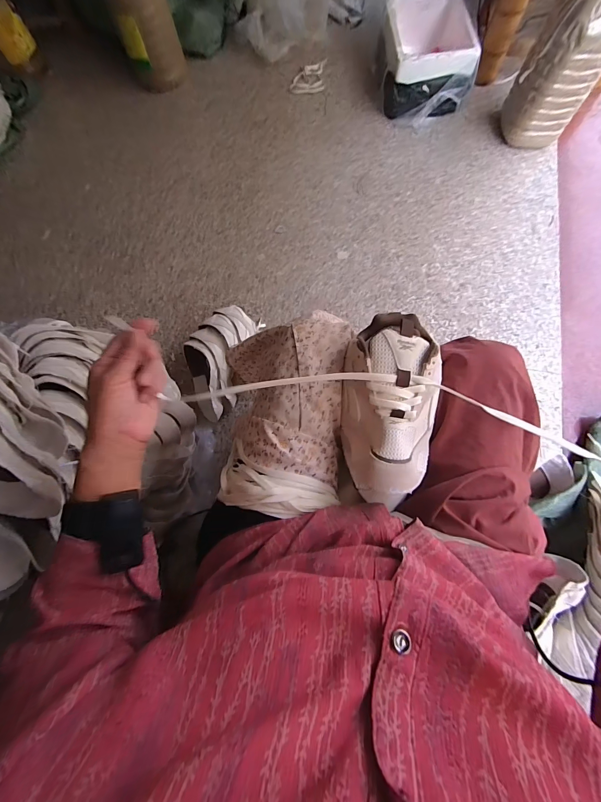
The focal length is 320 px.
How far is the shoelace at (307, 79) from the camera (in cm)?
121.1
